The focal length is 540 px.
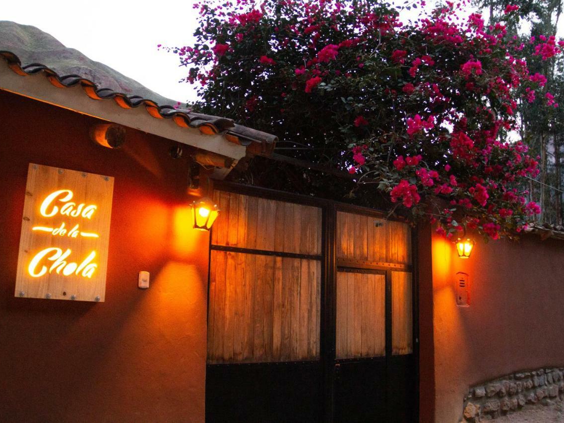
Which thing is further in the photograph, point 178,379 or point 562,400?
point 562,400

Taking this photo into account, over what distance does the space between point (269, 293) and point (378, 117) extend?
241 centimetres

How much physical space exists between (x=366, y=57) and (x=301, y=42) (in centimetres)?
106

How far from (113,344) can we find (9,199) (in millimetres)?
1257

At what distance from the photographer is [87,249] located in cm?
391

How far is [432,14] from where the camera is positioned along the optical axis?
275 inches

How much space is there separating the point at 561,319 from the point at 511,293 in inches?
64.1

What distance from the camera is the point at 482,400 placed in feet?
24.2

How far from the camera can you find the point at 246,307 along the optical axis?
534 cm

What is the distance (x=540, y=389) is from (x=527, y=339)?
0.80m

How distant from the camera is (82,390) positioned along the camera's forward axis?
12.4ft

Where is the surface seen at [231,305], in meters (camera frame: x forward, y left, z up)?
(5.23, 0.49, -0.90)

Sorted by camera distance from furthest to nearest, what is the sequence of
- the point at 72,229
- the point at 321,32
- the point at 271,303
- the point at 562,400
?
the point at 562,400, the point at 321,32, the point at 271,303, the point at 72,229

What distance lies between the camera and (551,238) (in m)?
9.19

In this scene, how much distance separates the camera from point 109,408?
3898 mm

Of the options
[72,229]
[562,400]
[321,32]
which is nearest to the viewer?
[72,229]

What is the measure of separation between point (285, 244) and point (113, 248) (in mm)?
2153

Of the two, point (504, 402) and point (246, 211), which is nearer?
point (246, 211)

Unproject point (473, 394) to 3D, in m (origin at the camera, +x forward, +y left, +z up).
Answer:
(7.25, -2.56, -2.45)

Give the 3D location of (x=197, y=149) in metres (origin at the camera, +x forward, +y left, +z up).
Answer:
(4.56, 0.71, 0.52)

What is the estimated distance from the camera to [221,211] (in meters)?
5.36

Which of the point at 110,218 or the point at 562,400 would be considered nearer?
the point at 110,218

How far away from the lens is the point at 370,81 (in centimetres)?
614
